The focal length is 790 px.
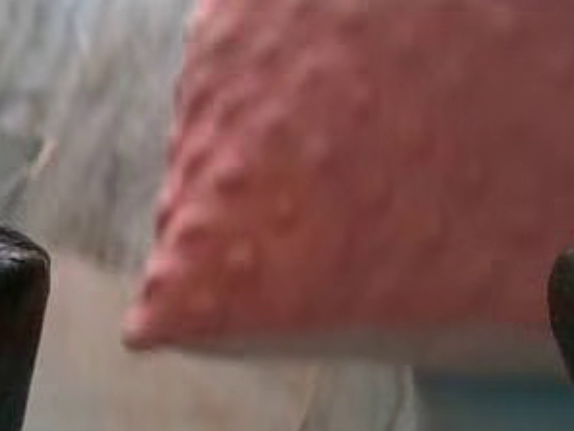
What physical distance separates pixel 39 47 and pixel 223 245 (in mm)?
642

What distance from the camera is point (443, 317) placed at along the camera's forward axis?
206mm

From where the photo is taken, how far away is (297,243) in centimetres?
21.2

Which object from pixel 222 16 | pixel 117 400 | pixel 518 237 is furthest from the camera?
pixel 117 400

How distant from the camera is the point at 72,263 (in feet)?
2.18

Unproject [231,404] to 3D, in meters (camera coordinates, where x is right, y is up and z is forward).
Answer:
(-0.040, -0.139, 0.577)

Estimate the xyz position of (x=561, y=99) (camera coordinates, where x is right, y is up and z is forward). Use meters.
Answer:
(0.072, 0.030, 0.211)

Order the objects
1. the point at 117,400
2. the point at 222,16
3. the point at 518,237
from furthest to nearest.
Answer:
the point at 117,400, the point at 222,16, the point at 518,237

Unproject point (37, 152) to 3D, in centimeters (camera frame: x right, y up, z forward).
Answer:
(-23.0, 5.8, 72.7)

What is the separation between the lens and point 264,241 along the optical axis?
0.700 ft

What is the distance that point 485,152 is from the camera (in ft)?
0.69

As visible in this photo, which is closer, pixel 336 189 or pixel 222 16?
pixel 336 189

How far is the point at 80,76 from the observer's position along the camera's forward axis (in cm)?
76.0

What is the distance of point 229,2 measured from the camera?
0.844ft

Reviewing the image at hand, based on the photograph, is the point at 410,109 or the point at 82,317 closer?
the point at 410,109

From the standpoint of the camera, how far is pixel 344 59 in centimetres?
22.9

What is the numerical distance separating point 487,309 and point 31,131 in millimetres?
619

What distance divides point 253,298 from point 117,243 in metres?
0.47

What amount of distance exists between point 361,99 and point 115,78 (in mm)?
566

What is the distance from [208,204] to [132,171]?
0.49 meters

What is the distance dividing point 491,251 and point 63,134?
23.31 inches

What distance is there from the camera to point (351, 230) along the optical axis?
21.1cm
